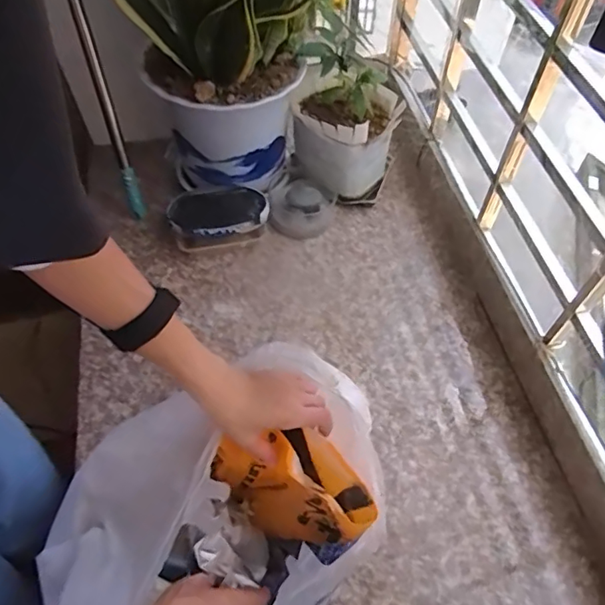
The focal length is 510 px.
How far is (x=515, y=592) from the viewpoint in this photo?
0.637 meters

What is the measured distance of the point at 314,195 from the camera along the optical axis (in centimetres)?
93.9

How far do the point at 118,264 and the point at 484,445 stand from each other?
1.955 ft

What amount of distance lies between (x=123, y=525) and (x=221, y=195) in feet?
1.862

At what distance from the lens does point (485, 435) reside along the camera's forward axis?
0.763 meters

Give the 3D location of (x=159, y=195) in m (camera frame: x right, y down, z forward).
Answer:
(-0.284, -0.215, 1.036)

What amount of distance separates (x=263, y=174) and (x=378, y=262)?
11.11 inches

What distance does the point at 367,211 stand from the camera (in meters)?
1.017

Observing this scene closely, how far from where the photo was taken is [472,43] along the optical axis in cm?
83.6

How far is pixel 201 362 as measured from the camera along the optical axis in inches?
18.91

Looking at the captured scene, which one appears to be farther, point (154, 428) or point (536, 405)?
point (536, 405)

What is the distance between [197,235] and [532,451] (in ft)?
2.177

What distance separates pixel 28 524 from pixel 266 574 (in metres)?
0.325

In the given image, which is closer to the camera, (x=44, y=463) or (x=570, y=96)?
(x=570, y=96)

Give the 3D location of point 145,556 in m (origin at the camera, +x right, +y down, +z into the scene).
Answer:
(-0.154, 0.250, 0.504)

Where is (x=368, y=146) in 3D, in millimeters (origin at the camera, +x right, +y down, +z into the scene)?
(121, -283, 917)

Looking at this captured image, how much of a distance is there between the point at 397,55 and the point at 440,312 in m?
0.612

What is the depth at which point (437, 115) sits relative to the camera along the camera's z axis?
3.316 ft

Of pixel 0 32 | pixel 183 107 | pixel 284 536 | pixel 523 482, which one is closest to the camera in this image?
pixel 0 32

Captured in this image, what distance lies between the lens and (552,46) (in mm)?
631

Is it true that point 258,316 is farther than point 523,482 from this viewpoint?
Yes

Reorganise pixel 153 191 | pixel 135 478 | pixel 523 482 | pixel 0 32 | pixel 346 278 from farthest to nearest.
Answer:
pixel 153 191 > pixel 346 278 > pixel 523 482 > pixel 135 478 > pixel 0 32

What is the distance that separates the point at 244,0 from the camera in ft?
2.273
